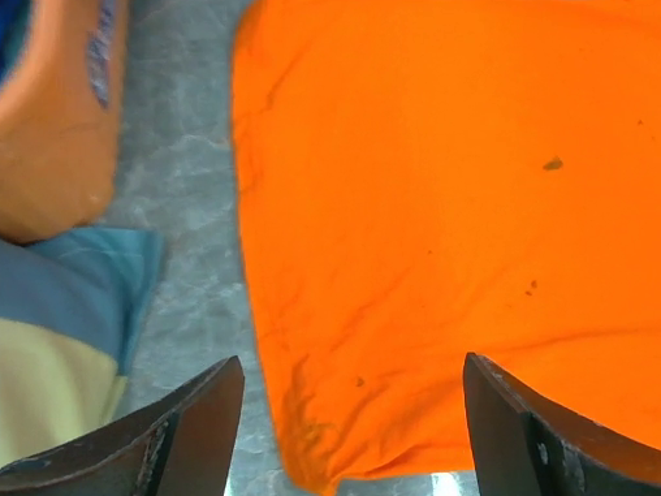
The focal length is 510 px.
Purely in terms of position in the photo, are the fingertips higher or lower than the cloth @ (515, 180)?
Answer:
Lower
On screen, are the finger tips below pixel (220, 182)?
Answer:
Yes
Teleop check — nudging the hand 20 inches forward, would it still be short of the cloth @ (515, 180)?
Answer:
No
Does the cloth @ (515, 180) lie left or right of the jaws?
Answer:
Right
